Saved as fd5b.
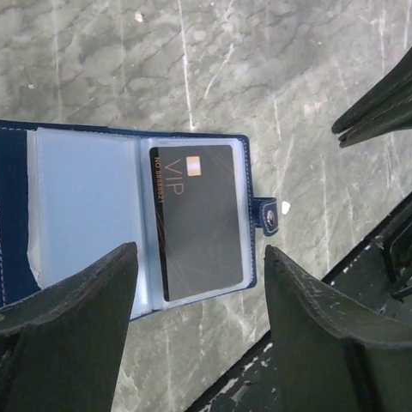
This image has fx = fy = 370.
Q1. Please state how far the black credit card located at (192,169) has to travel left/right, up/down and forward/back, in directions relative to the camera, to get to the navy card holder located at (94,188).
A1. left: 4.5 cm / down: 1.3 cm / back: 3.6 cm

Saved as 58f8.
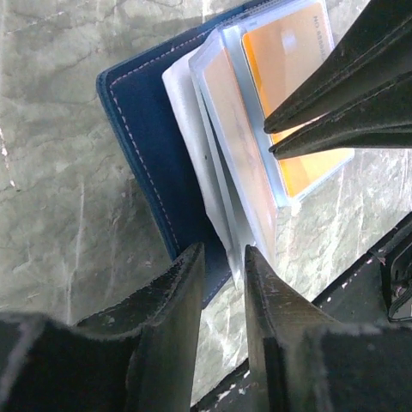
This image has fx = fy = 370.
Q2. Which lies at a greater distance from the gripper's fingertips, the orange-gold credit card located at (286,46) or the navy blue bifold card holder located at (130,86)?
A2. the orange-gold credit card

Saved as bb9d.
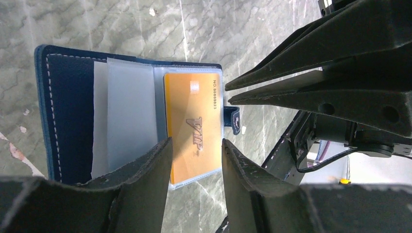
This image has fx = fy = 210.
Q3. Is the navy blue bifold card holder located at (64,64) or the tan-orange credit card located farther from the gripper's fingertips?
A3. the navy blue bifold card holder

